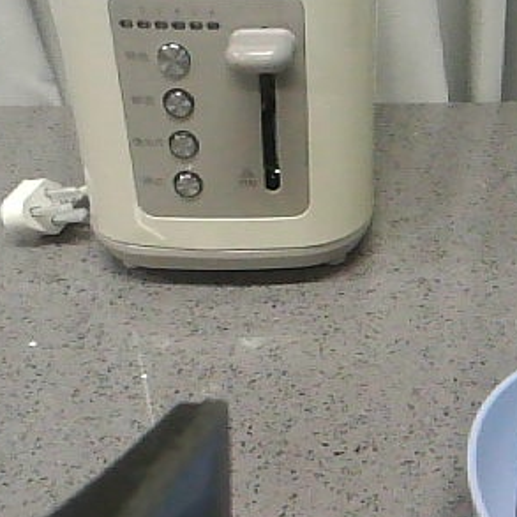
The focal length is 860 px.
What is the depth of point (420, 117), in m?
0.65
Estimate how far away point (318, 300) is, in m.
0.44
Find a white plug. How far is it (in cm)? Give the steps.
Location: (41, 207)
Endpoints: (44, 179), (44, 233)
Size in pixels = 233 - 179 = 54 px
Physical size ≈ 3.0 cm
Depth = focal length × physical size / size in pixels = 860 × 3.0 / 54 = 47.8 cm
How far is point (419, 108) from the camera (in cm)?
66.1
